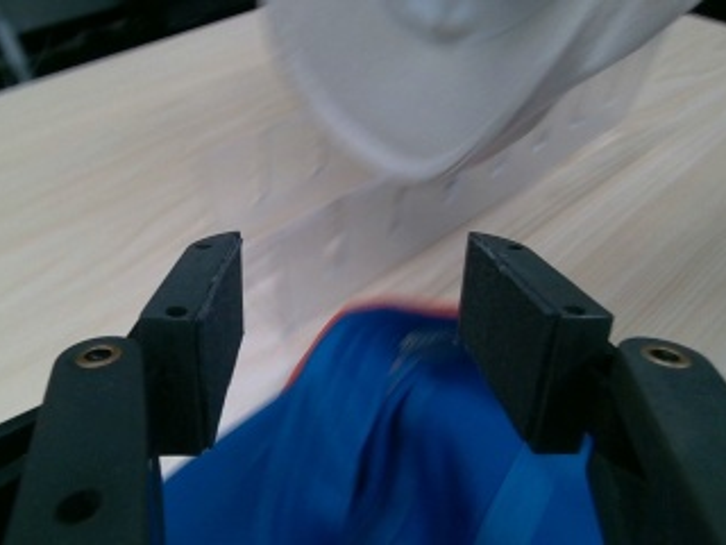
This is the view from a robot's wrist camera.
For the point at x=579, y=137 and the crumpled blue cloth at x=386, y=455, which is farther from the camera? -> the point at x=579, y=137
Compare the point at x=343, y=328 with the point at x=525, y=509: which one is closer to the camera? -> the point at x=525, y=509
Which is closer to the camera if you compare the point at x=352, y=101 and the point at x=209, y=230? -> the point at x=352, y=101
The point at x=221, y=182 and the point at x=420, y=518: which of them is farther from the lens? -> the point at x=221, y=182
